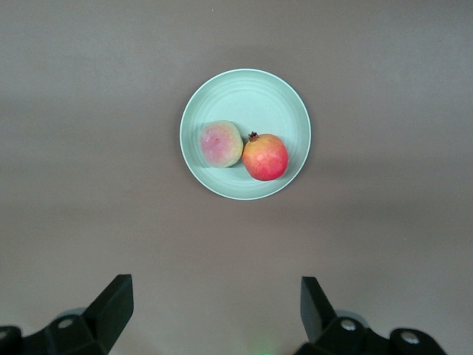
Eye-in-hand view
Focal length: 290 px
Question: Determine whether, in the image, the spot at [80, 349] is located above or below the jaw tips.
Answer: below

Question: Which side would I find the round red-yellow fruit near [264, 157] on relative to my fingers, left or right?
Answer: right

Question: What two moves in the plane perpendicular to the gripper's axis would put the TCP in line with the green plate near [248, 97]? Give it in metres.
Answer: right by 0.032, then up by 0.160

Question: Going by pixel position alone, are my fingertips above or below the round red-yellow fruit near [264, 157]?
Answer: below

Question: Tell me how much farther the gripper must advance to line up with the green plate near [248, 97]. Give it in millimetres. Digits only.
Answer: 353

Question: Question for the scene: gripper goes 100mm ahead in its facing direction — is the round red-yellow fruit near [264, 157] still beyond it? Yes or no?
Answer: yes

